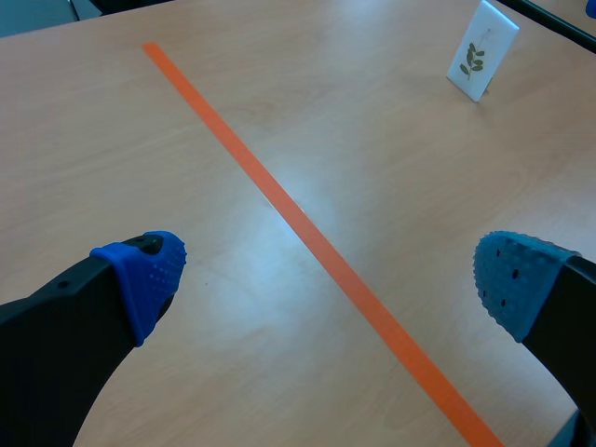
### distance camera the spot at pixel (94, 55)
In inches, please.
Estimated at 17.7 in.

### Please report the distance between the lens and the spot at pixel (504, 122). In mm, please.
Its depth is about 445 mm.

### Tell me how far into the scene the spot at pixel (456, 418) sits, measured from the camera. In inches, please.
10.2 in from the camera.

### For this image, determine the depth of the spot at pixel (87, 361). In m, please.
About 0.077 m from the camera.

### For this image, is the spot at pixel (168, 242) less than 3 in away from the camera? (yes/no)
no

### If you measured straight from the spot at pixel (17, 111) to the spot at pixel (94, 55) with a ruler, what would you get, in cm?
About 12.0 cm.

